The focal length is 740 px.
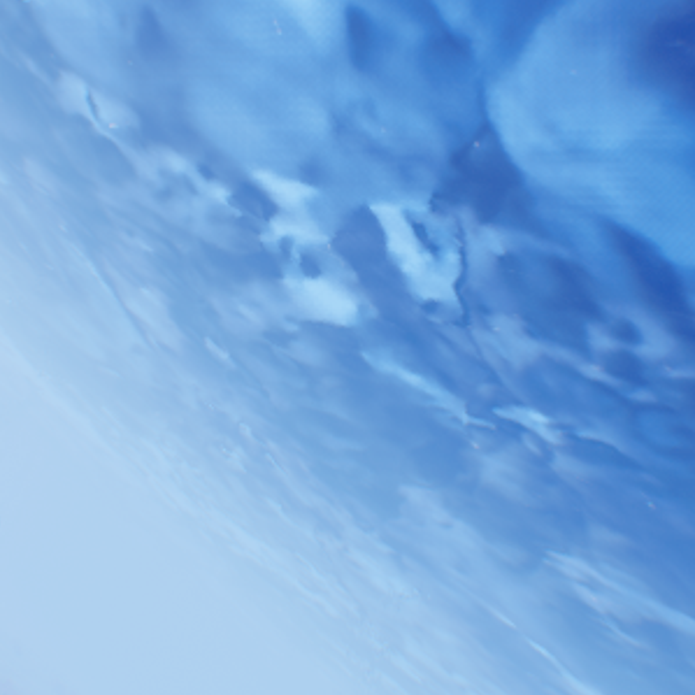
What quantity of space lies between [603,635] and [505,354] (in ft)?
32.7

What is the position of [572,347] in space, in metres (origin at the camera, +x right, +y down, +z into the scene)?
(3.39, -0.09, 11.49)

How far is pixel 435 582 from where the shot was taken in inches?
998

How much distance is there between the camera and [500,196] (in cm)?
996

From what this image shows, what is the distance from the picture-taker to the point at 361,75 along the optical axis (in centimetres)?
985

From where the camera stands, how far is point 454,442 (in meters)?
16.7

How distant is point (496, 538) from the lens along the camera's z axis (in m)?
19.2

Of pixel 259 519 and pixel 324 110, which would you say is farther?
pixel 259 519

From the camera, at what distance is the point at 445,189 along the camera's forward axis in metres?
10.6

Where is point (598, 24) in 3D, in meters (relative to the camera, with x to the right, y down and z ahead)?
(2.53, -3.29, 7.19)

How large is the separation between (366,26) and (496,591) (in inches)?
681

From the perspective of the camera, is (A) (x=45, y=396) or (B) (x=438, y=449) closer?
(B) (x=438, y=449)

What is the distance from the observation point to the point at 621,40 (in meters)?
7.18

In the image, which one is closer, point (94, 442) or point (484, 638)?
point (484, 638)

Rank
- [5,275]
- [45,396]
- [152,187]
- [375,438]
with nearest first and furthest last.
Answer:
[152,187], [375,438], [5,275], [45,396]

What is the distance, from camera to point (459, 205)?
10649 mm

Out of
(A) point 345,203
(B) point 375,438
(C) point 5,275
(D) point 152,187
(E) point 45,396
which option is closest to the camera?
(A) point 345,203

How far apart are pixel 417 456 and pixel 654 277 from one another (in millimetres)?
10129

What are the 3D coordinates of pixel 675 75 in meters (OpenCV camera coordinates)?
(3.23, -2.72, 7.13)

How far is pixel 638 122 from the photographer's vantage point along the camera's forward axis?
779 centimetres

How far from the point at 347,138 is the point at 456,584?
55.2 feet

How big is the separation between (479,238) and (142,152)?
8.72 metres

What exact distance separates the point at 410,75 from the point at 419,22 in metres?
0.85
